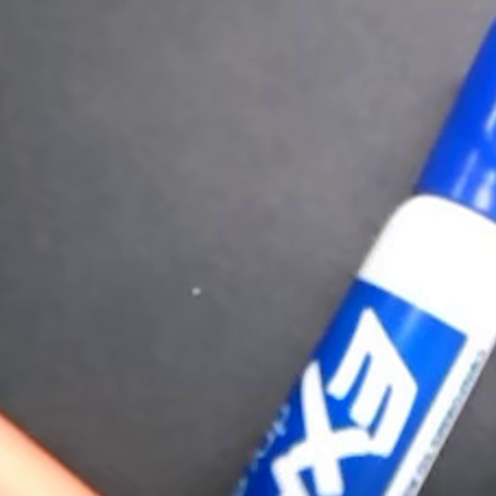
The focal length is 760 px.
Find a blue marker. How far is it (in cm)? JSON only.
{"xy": [414, 392], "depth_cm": 7.5}
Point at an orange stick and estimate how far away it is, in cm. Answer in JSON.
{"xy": [31, 490], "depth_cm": 9.4}
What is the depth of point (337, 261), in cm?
9.8
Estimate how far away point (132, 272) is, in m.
0.102
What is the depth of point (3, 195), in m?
0.105
